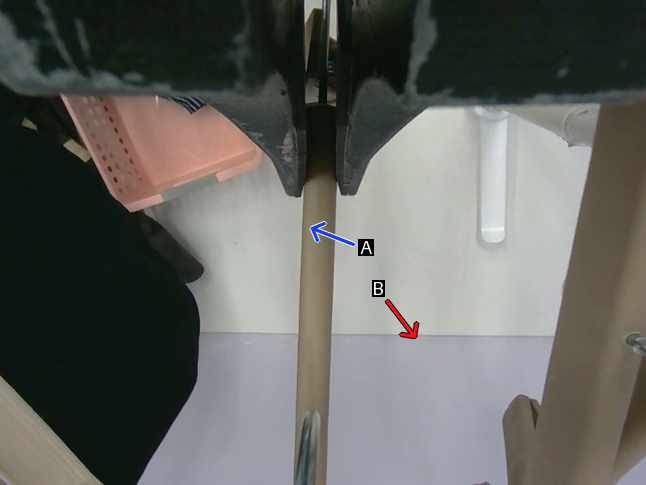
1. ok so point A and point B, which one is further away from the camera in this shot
Point B.
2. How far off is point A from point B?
~22.2 inches.
